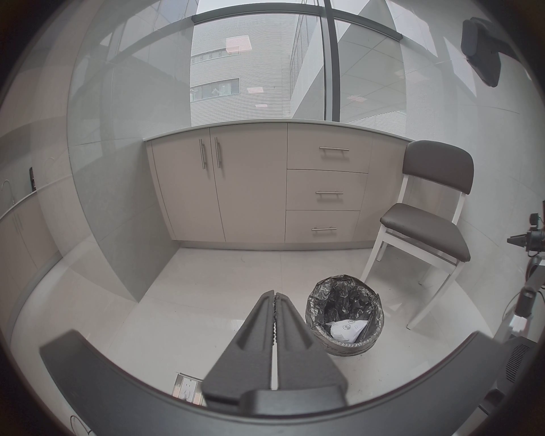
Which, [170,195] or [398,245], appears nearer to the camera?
[398,245]

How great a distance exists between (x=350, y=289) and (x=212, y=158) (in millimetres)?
825

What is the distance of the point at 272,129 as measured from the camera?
24.13 inches

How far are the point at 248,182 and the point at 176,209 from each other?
488mm

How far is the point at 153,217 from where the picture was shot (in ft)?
2.415

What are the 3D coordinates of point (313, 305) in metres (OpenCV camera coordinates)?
(0.125, 0.260, 0.390)

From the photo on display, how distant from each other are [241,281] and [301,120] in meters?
0.869

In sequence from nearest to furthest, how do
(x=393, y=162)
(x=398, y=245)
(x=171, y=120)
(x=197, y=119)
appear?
(x=398, y=245), (x=393, y=162), (x=171, y=120), (x=197, y=119)

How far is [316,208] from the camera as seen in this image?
794 mm

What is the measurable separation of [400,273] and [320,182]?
0.804 metres

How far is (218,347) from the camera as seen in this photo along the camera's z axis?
1.443 feet

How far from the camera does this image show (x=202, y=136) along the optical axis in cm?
62.3

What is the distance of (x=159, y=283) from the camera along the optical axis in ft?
2.271

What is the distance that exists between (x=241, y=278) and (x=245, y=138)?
73.4 cm

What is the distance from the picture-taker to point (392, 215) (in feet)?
1.542

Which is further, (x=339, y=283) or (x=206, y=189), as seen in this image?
(x=206, y=189)

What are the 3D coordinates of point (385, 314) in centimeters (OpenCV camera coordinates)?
(55.3, 47.1, 51.8)

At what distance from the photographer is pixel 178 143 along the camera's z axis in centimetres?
63.4

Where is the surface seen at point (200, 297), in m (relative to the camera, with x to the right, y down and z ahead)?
(-0.366, 0.407, 0.654)

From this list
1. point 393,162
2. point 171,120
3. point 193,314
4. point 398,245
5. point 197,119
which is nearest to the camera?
point 398,245

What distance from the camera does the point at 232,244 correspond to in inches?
39.19

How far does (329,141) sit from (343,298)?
67.5cm
